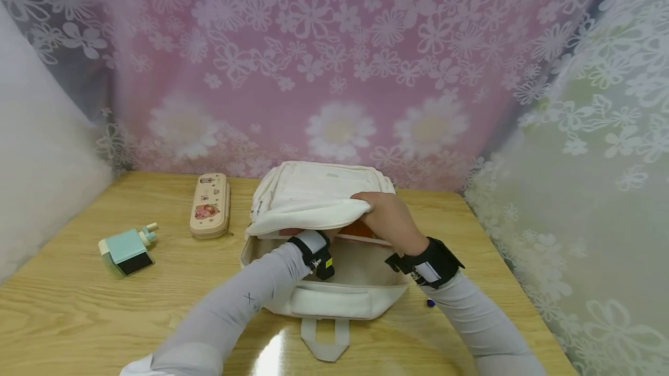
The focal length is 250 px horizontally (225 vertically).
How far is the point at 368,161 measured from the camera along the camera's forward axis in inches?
28.81

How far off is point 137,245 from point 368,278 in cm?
45.0

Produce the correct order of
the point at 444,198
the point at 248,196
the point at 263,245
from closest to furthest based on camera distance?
1. the point at 263,245
2. the point at 248,196
3. the point at 444,198

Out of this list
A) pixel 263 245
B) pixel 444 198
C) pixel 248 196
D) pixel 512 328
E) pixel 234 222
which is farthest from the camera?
pixel 444 198

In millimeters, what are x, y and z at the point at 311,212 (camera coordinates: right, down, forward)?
(-28, 40, 377)

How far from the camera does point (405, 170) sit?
74.8 centimetres

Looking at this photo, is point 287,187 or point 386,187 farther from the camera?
point 386,187

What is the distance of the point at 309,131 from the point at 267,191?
0.21 m

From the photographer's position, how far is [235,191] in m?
0.69

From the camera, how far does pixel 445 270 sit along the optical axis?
33.5 centimetres

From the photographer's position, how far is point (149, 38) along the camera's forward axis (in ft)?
1.53

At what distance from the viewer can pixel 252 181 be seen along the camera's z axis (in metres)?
0.73

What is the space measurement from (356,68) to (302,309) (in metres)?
0.53

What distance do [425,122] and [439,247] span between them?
0.40m

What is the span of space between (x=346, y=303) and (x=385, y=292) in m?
0.08

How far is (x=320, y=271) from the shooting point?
0.46 metres

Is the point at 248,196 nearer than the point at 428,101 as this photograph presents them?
No

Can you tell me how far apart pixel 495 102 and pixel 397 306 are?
548mm

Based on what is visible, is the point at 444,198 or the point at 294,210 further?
the point at 444,198

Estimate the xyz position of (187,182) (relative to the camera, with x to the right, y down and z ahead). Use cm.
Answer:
(-39.6, -1.7, 69.9)

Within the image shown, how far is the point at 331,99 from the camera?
584 millimetres

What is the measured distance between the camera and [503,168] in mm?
634

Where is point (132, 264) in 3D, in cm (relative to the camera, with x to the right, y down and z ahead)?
(-36.6, 15.6, 46.5)
